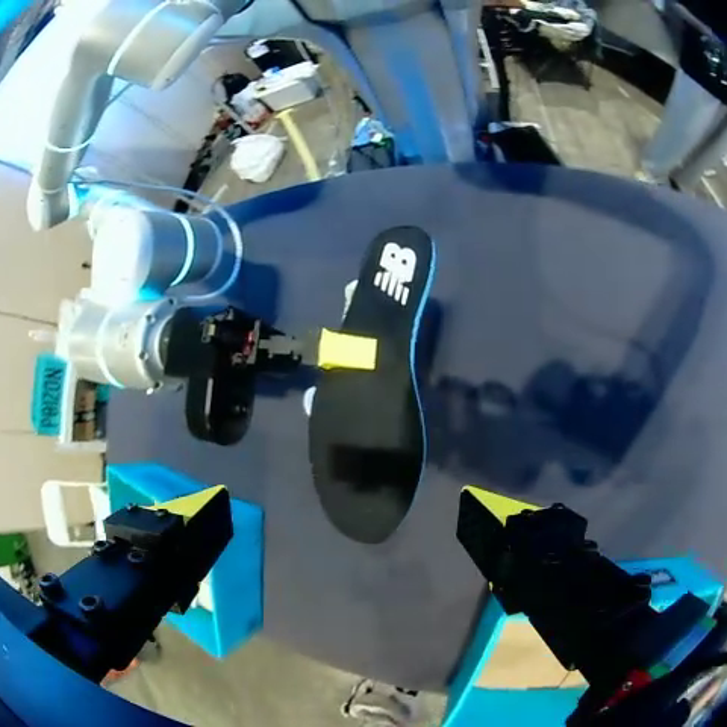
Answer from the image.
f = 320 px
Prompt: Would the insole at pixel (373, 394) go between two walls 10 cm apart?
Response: Yep.

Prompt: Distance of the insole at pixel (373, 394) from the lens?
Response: Maybe 22.5 cm.

